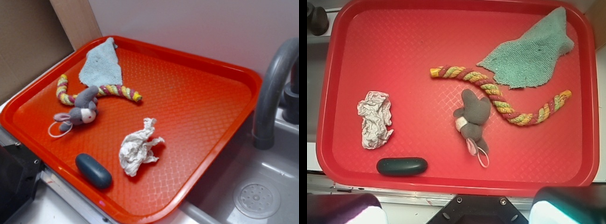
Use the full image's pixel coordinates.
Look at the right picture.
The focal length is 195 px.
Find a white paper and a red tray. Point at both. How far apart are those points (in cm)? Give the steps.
White paper: pixel (375, 120), depth ≈ 25.4 cm
Red tray: pixel (460, 186), depth ≈ 27.0 cm
Gap in the image plane ≈ 14.5 cm
Depth gap = 27.0 - 25.4 = 1.6 cm
Distance = sqrt(gap in the image plane^2 + depth gap^2) = sqrt(14.5^2 + 1.6^2) = 14.6 cm
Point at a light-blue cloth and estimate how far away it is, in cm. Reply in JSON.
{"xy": [531, 53], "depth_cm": 28.6}
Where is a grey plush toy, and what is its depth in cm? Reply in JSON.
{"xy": [472, 117], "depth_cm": 25.5}
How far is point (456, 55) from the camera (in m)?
0.296
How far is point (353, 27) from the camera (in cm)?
30.7
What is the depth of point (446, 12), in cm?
30.3
